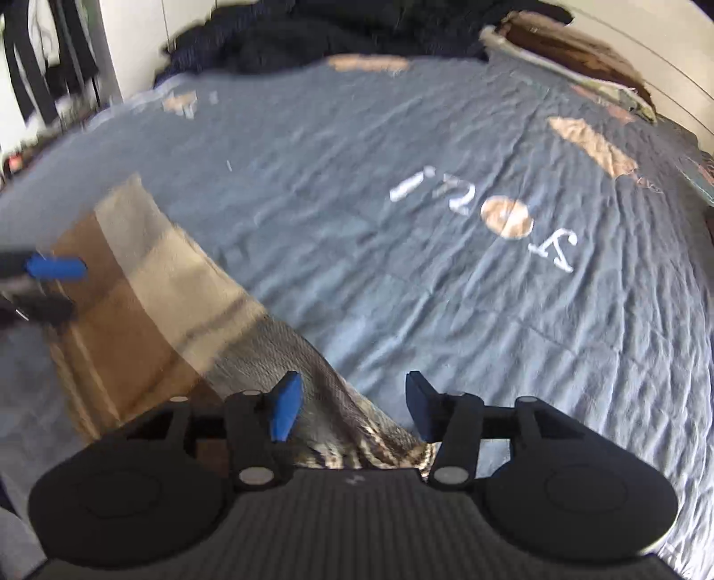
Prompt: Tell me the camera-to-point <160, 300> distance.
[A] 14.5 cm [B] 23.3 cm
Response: [B]

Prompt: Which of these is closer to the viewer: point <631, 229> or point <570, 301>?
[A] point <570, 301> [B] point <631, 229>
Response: [A]

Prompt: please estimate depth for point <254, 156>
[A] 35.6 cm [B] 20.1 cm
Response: [A]

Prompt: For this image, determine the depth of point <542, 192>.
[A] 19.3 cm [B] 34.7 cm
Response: [B]

